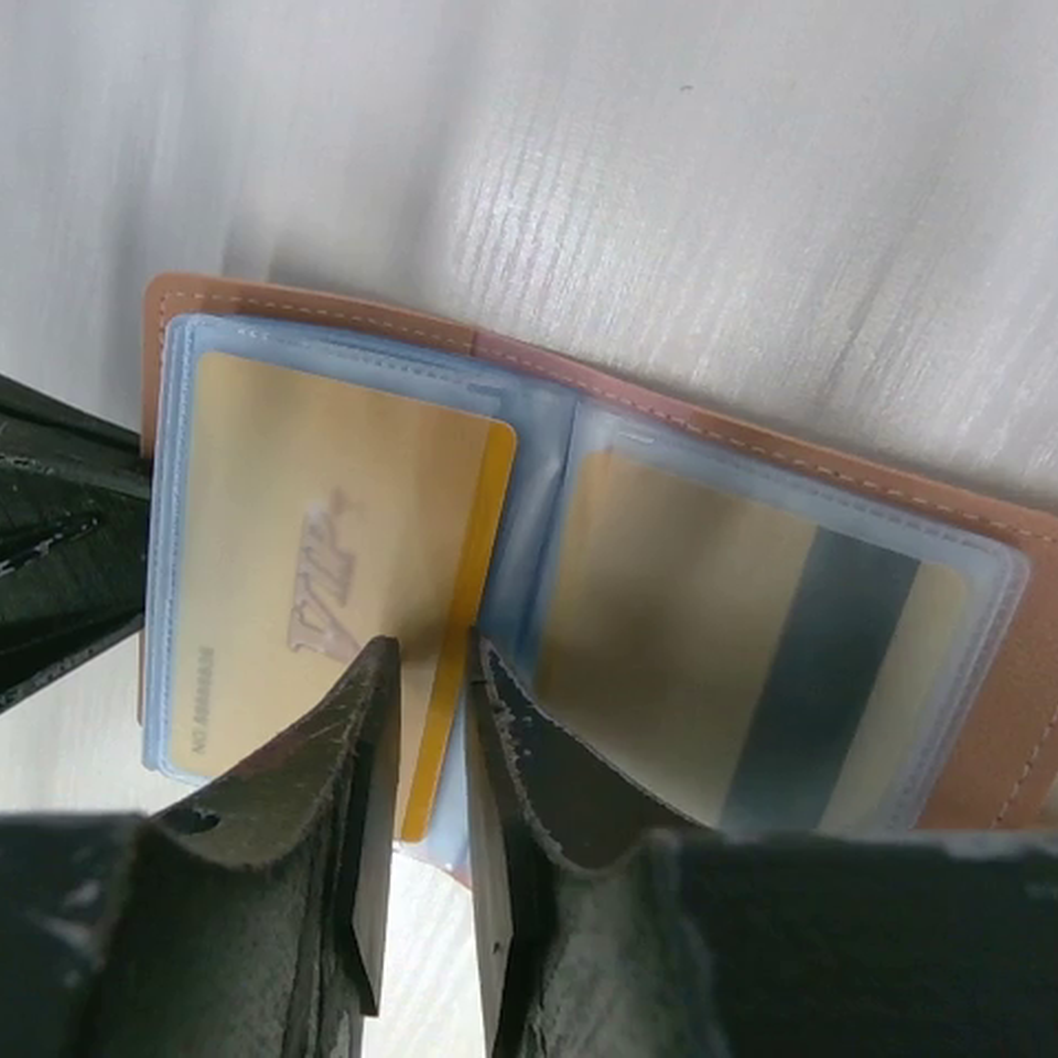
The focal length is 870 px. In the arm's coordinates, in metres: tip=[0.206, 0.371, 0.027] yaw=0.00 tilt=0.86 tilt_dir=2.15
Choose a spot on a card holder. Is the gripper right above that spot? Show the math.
Card holder: pixel (955, 563)
Spot straight below the gripper: (436, 651)
Error right in the picture: about 0.076 m
Error up in the picture: about 0.024 m
Picture right, in the arm's axes = (cos(yaw), sin(yaw)) = (cos(0.00), sin(0.00)) = (1.000, 0.000)
Picture up, in the arm's axes = (-sin(yaw), cos(yaw)) = (0.000, 1.000)
Move = error right * picture right + error up * picture up = 0.076 * (1.000, 0.000) + 0.024 * (0.000, 1.000) = (0.076, 0.024) m
Target = tip + move = (0.206, 0.371) + (0.076, 0.024) = (0.282, 0.395) m
Length of the move = sqrt(0.076^2 + 0.024^2) = 0.080 m
Lined up (within 0.02 m)? 0.080 >= 0.02, so no
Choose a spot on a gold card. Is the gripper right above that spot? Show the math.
Gold card: pixel (344, 505)
Spot straight below the gripper: (436, 651)
Error right in the picture: about -0.015 m
Error up in the picture: about 0.025 m
Picture right, in the arm's axes = (cos(yaw), sin(yaw)) = (cos(0.00), sin(0.00)) = (1.000, 0.000)
Picture up, in the arm's axes = (-sin(yaw), cos(yaw)) = (0.000, 1.000)
Move = error right * picture right + error up * picture up = -0.015 * (1.000, 0.000) + 0.025 * (0.000, 1.000) = (-0.015, 0.025) m
Target = tip + move = (0.206, 0.371) + (-0.015, 0.025) = (0.191, 0.396) m
Length of the move = sqrt((-0.015)^2 + 0.025^2) = 0.029 m
Lined up (within 0.02 m)? 0.029 >= 0.02, so no
